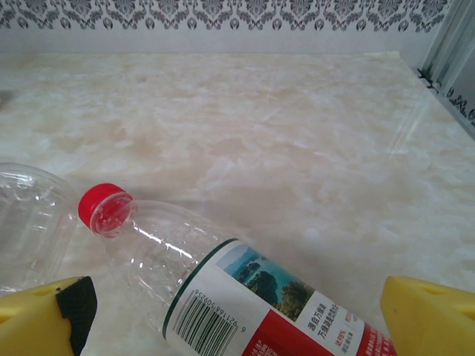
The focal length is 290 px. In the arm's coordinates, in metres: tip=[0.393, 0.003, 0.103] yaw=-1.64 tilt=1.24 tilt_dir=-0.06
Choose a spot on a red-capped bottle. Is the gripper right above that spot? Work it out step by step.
Red-capped bottle: pixel (223, 285)
Going straight down, the gripper lands at: (240, 327)
Gap right in the picture ≈ -0.007 m
Gap up in the picture ≈ 0.017 m
Picture right, in the arm's axes = (cos(yaw), sin(yaw)) = (cos(-1.64), sin(-1.64)) = (-0.069, -0.998)
Picture up, in the arm's axes = (-sin(yaw), cos(yaw)) = (0.998, -0.069)
Move = gap right × picture right + gap up × picture up = -0.007 × (-0.069, -0.998) + 0.017 × (0.998, -0.069) = (0.017, 0.006) m
Target = tip + move = (0.393, 0.003) + (0.017, 0.006) = (0.410, 0.009) m
Distance to move = √(0.017² + 0.006²) = 0.018 m
Lined up (within 0.02 m)? 0.018 < 0.02, so yes
